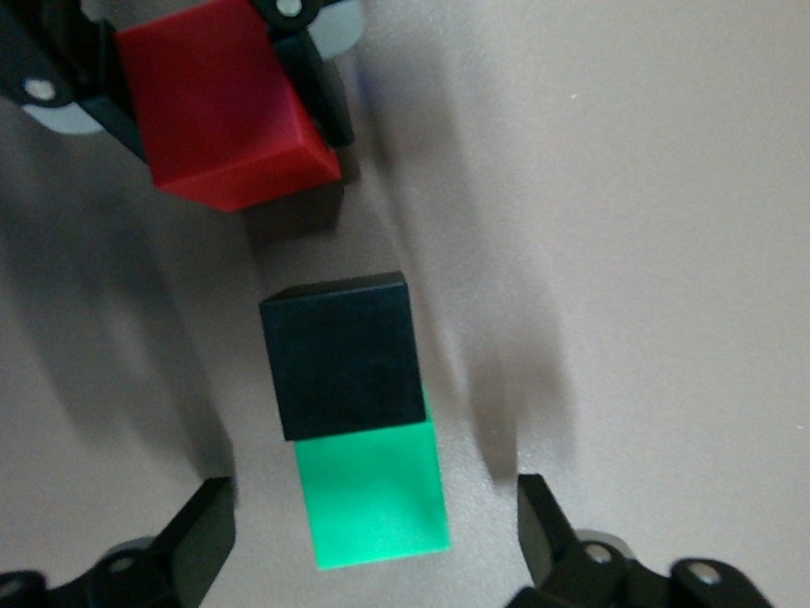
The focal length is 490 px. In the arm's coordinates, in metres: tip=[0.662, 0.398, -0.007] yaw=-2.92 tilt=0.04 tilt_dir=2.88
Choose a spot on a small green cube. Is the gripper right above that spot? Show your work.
Small green cube: pixel (376, 500)
Spot straight below the gripper: (375, 484)
Offset right in the picture ≈ 0.002 m
Offset up in the picture ≈ 0.018 m (as if seen from straight overhead; perspective puts the point's pixel below the landing spot)
Picture right, in the arm's axes = (cos(yaw), sin(yaw)) = (cos(-2.92), sin(-2.92)) = (-0.976, -0.220)
Picture up, in the arm's axes = (-sin(yaw), cos(yaw)) = (0.220, -0.976)
Move = offset right × picture right + offset up × picture up = 0.002 × (-0.976, -0.220) + 0.018 × (0.220, -0.976) = (0.002, -0.018) m
Goal = tip + move = (0.662, 0.398) + (0.002, -0.018) = (0.664, 0.380) m
Length of the move = √(0.002² + (-0.018)²) = 0.018 m
Lined up (within 0.02 m)? 0.018 < 0.02, so yes
